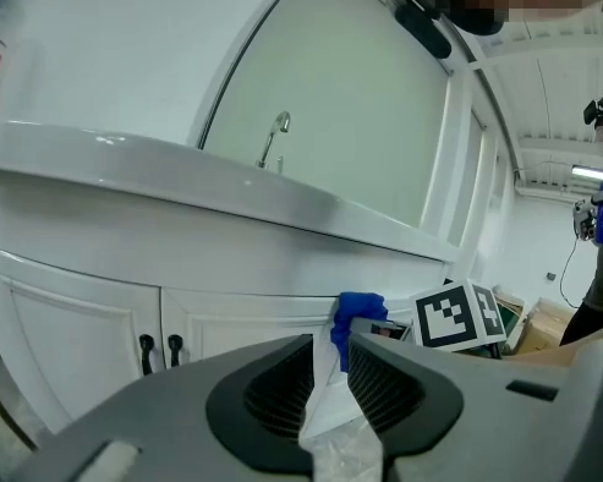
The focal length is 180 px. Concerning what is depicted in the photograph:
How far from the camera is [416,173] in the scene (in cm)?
120.3

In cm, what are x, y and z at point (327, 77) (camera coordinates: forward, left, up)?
(80.1, -10.2, 88.3)

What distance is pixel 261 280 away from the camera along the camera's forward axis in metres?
0.229

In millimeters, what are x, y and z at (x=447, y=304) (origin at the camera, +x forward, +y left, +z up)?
(137, -138, -62)

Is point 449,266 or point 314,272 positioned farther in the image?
point 449,266

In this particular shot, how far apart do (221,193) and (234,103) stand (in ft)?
2.630

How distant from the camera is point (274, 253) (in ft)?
0.747

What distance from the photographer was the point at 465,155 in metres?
1.217

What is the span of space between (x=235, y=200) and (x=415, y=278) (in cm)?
40.0

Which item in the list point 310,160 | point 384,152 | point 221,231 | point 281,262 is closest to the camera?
point 221,231

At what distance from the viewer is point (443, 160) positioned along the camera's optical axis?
124.0cm

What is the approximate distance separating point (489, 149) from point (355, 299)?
9.867 ft

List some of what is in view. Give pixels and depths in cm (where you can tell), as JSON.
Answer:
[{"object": "blue cloth", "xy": [358, 311], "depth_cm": 26.3}, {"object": "doors", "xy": [76, 329]}]

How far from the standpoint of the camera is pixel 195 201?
0.157 meters

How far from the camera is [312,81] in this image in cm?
78.3

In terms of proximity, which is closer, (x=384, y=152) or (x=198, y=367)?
(x=198, y=367)

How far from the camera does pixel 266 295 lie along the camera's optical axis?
0.239m

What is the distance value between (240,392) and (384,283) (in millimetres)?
329
